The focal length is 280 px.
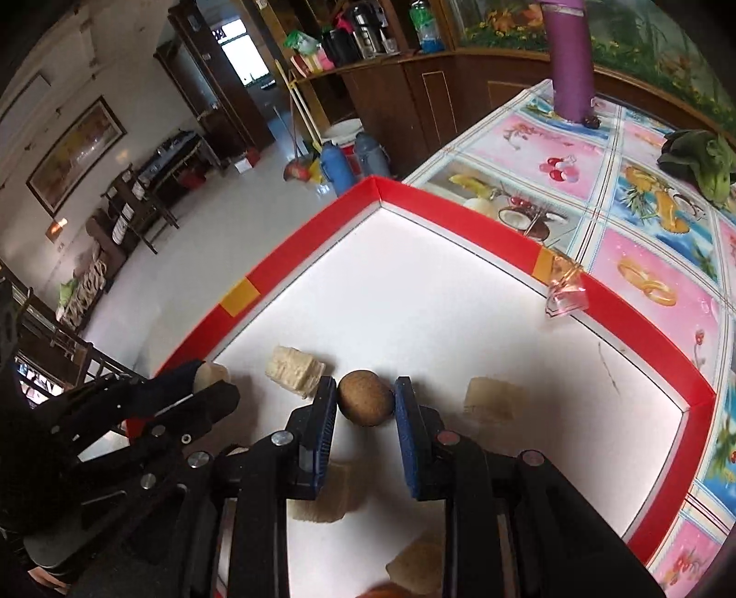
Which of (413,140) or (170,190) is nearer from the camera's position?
(413,140)

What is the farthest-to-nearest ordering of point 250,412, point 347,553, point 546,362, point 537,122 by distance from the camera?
point 537,122
point 250,412
point 546,362
point 347,553

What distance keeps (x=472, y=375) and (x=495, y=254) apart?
69mm

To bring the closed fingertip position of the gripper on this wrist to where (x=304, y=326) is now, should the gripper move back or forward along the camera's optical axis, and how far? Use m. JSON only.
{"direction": "forward", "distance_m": 0.037}

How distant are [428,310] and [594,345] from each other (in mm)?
93

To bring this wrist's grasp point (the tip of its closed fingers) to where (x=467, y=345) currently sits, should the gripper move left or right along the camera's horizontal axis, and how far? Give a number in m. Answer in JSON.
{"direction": "right", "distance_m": 0.049}

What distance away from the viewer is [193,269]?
1821mm

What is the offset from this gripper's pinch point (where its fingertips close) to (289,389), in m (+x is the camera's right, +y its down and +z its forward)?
(-0.039, 0.003, 0.006)

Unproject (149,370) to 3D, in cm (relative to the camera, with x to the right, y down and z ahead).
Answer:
(-138.9, 37.9, 141.4)

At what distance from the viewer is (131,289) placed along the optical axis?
222.0 cm

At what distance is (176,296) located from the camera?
172.5 cm

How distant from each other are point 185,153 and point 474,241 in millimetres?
3618

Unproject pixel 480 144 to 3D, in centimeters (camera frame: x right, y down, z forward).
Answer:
(11.2, -16.2, 22.4)

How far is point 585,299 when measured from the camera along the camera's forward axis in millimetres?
98

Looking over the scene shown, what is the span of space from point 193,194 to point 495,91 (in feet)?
11.51

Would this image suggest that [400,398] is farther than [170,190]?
No

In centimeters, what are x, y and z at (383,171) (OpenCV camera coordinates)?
(10.3, -75.8, 140.0)

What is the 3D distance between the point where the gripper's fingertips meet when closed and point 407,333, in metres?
0.04

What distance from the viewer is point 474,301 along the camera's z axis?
0.14 m

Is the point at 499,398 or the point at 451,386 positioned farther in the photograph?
the point at 451,386

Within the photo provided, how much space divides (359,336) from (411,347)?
0.03 metres

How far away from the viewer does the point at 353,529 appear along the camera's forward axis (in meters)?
0.10

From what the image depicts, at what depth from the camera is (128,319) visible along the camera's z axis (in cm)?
190.3

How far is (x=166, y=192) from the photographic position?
2850mm

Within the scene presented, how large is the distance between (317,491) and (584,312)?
5.56 inches

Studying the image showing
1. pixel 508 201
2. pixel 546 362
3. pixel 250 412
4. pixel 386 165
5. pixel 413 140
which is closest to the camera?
pixel 546 362

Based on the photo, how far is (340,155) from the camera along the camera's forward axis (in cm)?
136.8
